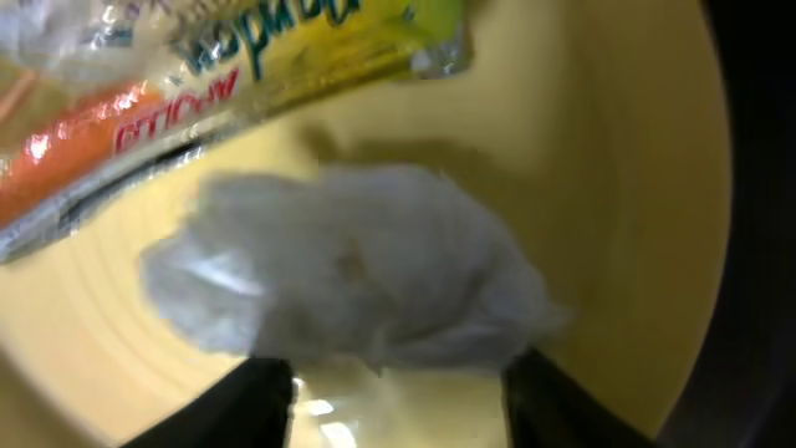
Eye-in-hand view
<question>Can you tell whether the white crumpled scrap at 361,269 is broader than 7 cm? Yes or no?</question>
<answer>no</answer>
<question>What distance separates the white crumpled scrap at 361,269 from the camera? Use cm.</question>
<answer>8.5 cm</answer>
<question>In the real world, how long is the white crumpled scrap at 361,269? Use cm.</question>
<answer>9.2 cm</answer>
